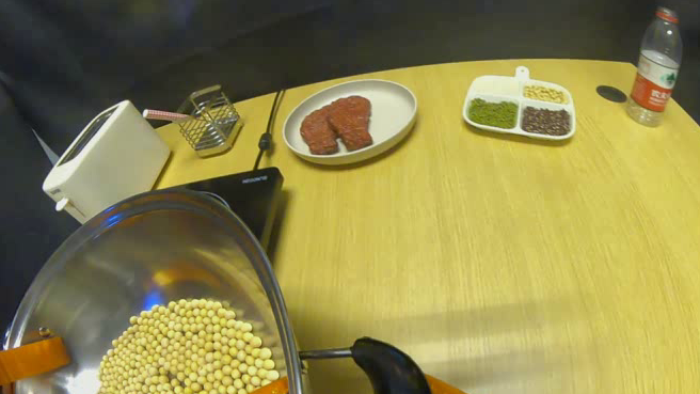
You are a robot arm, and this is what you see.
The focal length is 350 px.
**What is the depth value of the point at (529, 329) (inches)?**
I'd say 9.7 inches.

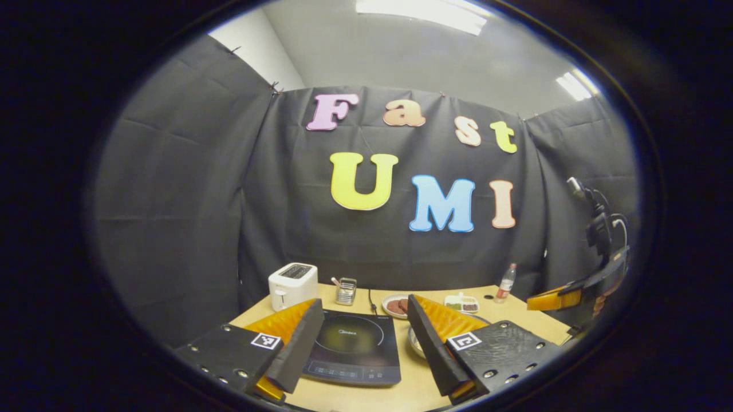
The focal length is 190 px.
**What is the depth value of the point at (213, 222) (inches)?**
I'd say 25.2 inches.

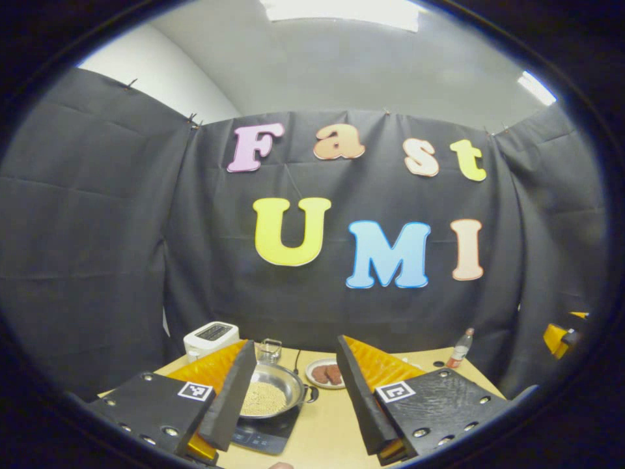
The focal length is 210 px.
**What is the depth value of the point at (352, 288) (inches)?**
I'd say 32.8 inches.

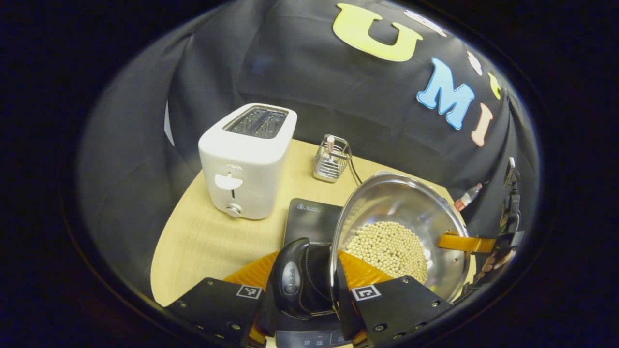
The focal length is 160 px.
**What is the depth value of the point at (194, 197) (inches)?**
I'd say 9.9 inches.

